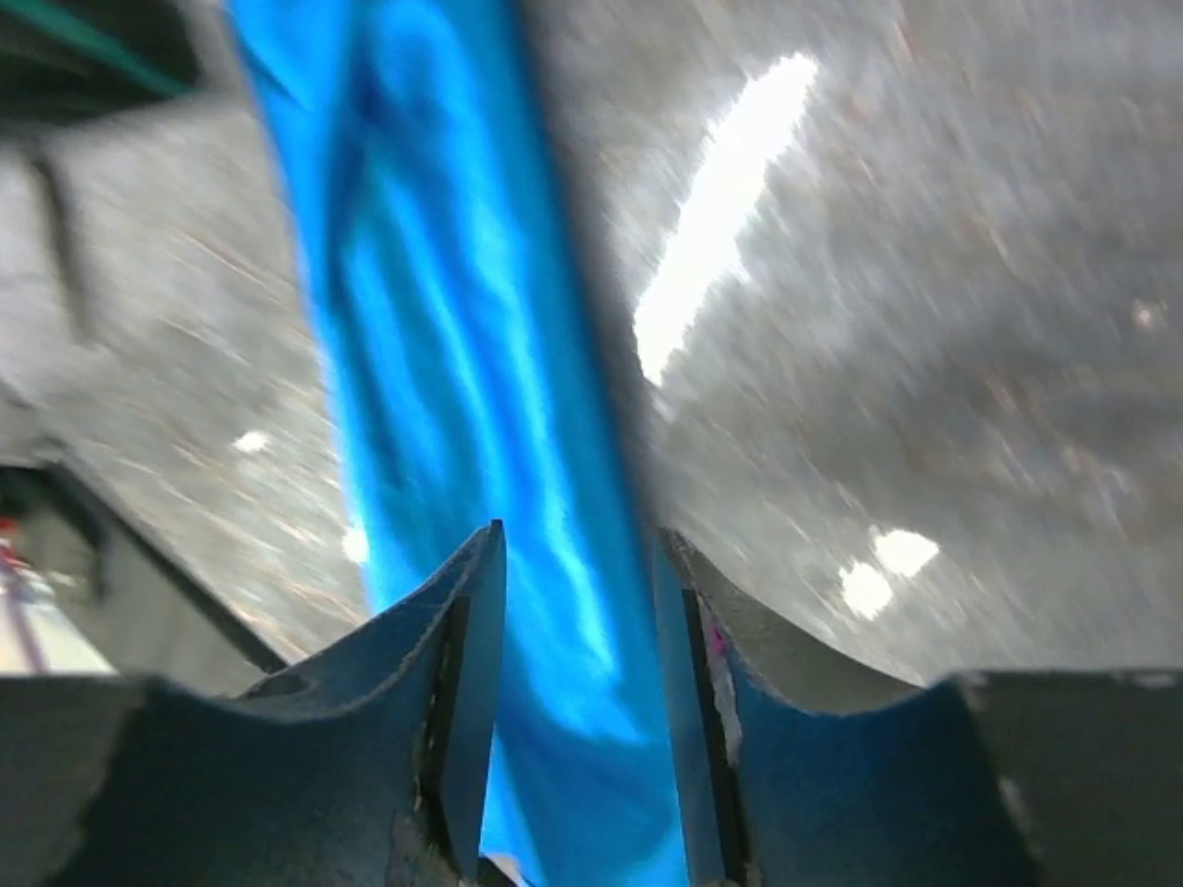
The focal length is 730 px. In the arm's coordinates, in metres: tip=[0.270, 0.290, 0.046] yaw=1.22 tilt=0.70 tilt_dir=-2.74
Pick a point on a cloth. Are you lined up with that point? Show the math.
Cloth: at (440, 281)
Where the gripper would land if lowered straight down: (651, 484)
Error right in the picture ≈ -0.049 m
Error up in the picture ≈ 0.048 m
Picture right, in the arm's axes = (cos(yaw), sin(yaw)) = (cos(1.22), sin(1.22)) = (0.344, 0.939)
Picture up, in the arm's axes = (-sin(yaw), cos(yaw)) = (-0.939, 0.344)
Move = error right · picture right + error up · picture up = -0.049 · (0.344, 0.939) + 0.048 · (-0.939, 0.344) = (-0.062, -0.029) m
Goal = tip + move = (0.270, 0.290) + (-0.062, -0.029) = (0.208, 0.261) m
Distance to move = √((-0.062)² + (-0.029)²) = 0.068 m
Lined up (within 0.02 m)? 0.068 ≥ 0.02, so no
